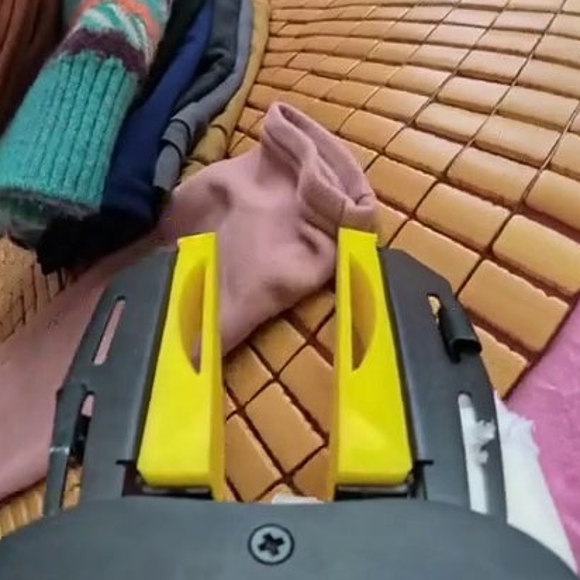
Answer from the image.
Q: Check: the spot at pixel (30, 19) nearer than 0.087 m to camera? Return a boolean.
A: False
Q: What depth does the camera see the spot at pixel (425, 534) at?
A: The camera is 0.048 m from the spot at pixel (425, 534).
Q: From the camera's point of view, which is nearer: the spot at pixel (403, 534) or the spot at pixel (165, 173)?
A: Looks like the spot at pixel (403, 534).
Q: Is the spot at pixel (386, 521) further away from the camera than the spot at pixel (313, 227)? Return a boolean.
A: False
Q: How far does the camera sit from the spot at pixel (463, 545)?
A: Approximately 0.046 m.
